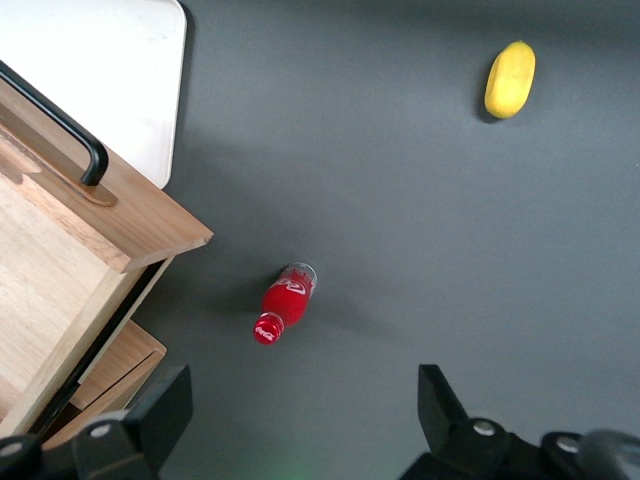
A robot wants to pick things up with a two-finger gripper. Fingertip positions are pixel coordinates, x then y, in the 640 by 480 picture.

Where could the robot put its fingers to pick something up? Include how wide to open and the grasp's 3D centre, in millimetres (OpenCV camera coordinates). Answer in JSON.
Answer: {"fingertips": [[476, 105], [536, 58]], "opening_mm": 89, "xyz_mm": [228, -198, 480]}

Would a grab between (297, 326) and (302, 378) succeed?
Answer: No

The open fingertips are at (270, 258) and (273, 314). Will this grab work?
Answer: No

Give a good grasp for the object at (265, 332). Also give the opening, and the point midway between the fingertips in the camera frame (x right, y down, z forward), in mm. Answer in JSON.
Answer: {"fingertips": [[252, 310], [292, 332]], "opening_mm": 49, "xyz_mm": [-57, 88, 420]}

